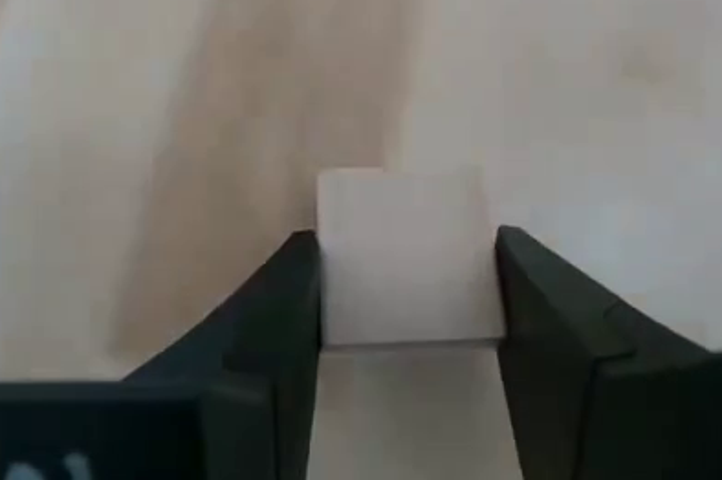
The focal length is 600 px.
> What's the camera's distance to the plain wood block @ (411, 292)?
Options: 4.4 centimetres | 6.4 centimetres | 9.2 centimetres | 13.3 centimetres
9.2 centimetres
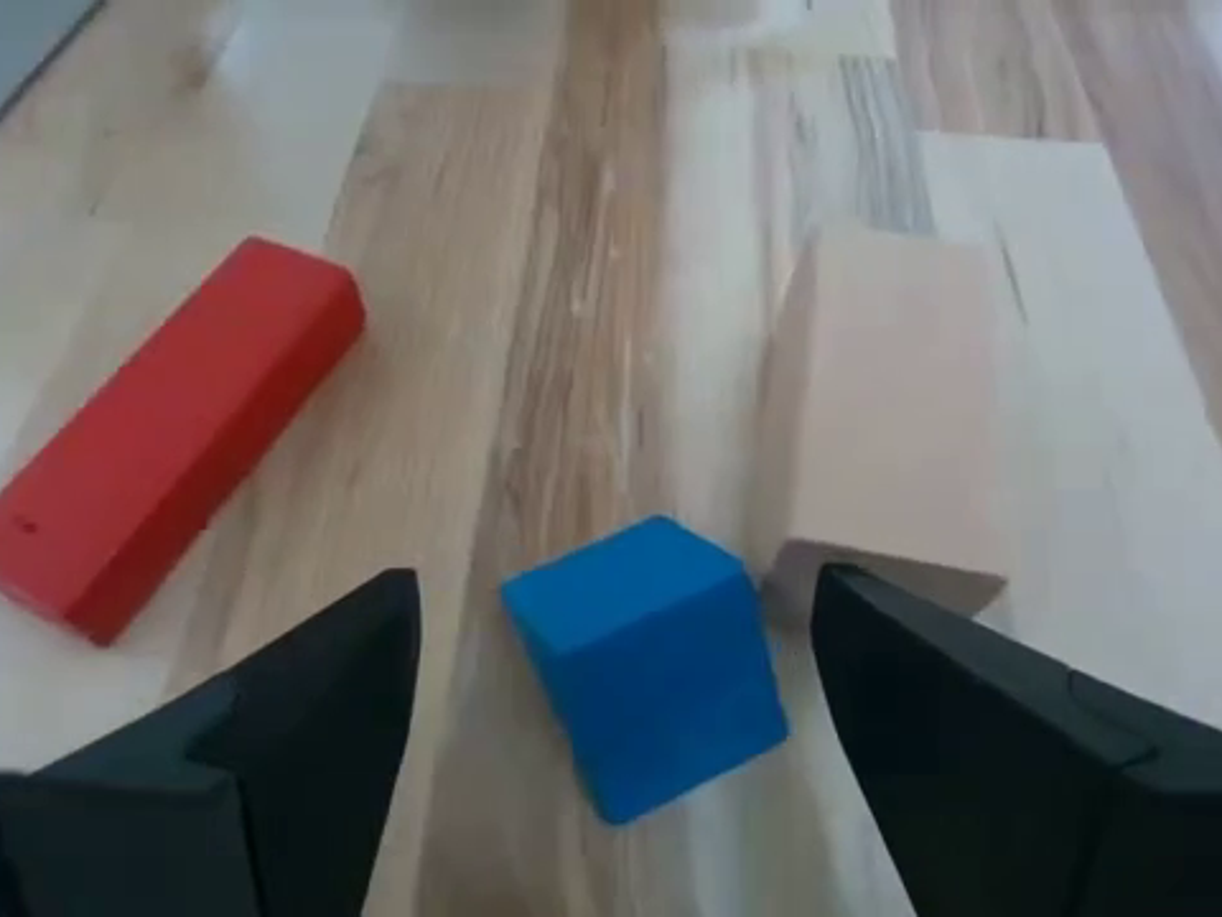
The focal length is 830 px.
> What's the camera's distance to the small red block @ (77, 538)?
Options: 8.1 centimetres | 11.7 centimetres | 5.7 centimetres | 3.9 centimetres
11.7 centimetres
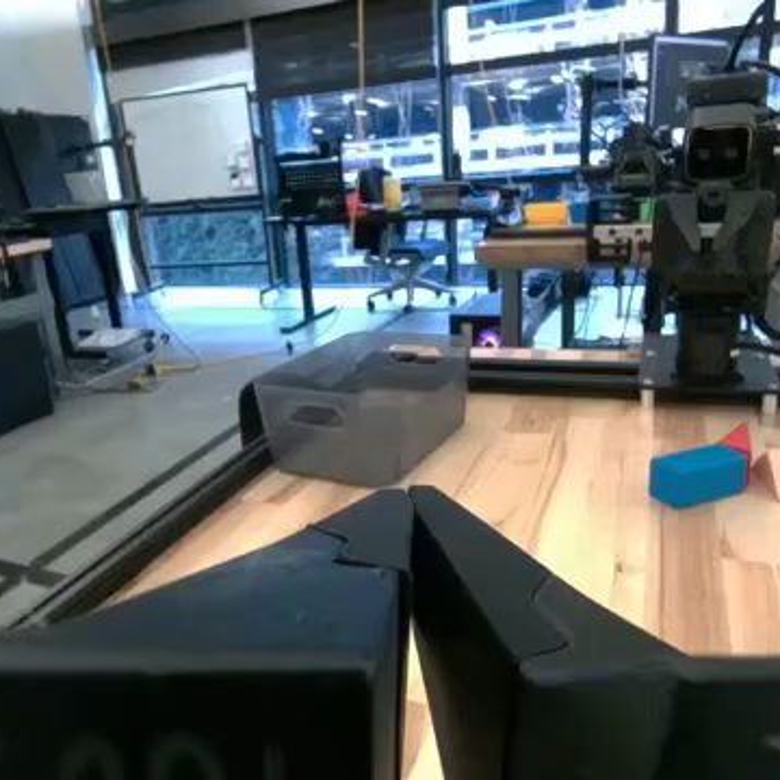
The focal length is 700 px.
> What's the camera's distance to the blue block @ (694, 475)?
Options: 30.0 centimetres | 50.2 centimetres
50.2 centimetres
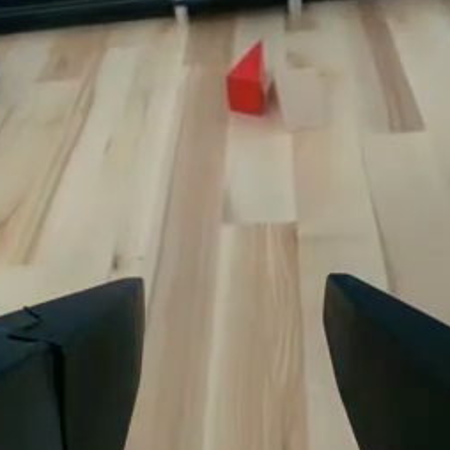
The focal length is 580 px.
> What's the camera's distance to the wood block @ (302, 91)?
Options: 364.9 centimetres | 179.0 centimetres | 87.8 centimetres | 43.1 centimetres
43.1 centimetres
